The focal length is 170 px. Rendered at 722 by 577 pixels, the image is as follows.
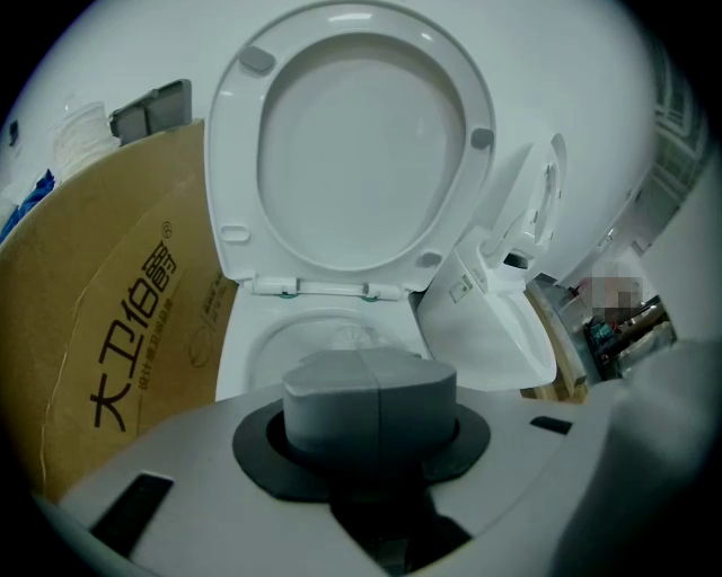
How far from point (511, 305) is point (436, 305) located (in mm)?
367

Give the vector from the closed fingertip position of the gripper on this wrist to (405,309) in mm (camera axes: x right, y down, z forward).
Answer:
(90, -13, 256)

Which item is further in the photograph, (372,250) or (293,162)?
(372,250)

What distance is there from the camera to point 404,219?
0.23 metres

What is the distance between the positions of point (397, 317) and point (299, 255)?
0.23 meters

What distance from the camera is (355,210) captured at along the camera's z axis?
214 millimetres

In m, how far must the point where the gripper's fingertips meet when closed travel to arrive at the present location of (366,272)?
0.20

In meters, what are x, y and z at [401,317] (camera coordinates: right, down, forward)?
(0.084, 0.055, 0.350)

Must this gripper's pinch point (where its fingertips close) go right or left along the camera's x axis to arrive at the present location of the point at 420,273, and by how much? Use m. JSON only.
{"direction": "right", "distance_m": 0.102}

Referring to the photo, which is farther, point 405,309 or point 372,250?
point 405,309

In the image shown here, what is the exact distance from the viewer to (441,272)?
690 millimetres

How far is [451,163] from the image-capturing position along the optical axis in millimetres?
178

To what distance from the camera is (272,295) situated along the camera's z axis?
0.28 metres

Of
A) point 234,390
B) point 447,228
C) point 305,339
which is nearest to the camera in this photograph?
point 234,390

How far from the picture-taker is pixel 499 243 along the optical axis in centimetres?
44.2

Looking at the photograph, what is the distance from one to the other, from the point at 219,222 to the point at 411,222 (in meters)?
0.26

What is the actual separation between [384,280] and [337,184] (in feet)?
0.59

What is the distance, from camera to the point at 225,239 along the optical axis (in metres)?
0.18

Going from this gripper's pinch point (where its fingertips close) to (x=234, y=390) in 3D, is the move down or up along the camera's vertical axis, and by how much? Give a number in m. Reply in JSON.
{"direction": "down", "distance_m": 0.083}

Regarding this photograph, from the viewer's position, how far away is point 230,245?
19.4cm

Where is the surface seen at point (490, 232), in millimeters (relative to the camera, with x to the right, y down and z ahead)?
(461, -209, 505)

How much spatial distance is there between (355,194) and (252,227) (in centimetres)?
13.8

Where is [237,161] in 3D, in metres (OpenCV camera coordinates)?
(-0.130, -0.136, 0.129)

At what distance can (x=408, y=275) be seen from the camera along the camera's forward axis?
307mm

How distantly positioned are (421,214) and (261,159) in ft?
0.71

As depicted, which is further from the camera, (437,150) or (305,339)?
(305,339)

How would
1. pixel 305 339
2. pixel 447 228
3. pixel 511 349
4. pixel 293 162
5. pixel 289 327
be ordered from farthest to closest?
pixel 511 349, pixel 305 339, pixel 289 327, pixel 447 228, pixel 293 162
